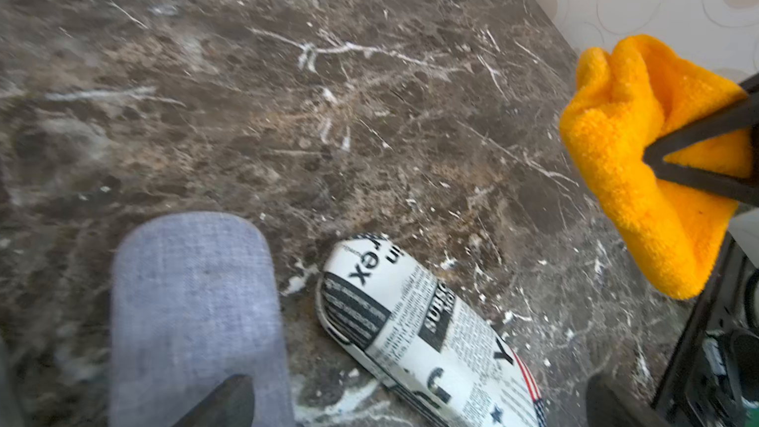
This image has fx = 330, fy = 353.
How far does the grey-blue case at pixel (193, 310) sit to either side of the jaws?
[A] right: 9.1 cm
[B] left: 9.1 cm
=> B
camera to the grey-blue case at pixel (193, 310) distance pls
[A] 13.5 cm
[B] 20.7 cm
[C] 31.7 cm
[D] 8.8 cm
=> A
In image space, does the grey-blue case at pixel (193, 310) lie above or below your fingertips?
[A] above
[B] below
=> A
